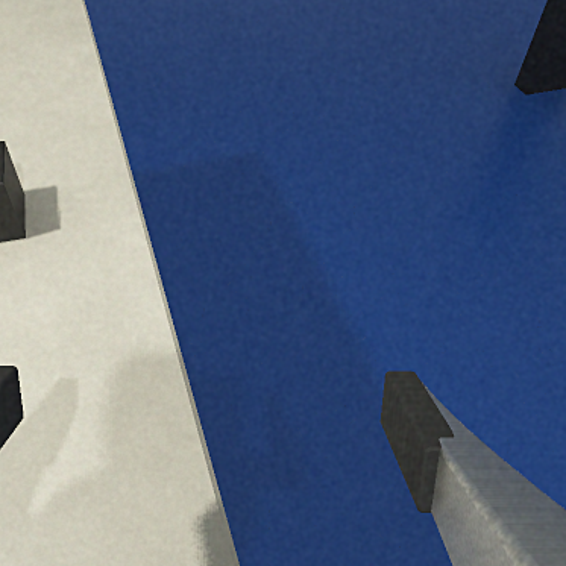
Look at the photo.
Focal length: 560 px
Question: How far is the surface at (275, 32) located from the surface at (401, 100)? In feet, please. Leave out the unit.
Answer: 2.1

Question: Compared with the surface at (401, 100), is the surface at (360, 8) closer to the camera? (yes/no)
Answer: no

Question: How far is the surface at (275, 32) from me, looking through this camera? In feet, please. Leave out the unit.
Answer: 7.3

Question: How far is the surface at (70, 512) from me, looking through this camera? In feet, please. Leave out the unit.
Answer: 0.6

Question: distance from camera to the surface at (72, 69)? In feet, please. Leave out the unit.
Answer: 1.3

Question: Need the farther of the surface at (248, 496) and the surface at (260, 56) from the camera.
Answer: surface at (260, 56)

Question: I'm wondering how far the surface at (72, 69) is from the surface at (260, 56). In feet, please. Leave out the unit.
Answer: 5.9

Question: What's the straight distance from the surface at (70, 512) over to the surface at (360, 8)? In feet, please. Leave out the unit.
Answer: 8.4

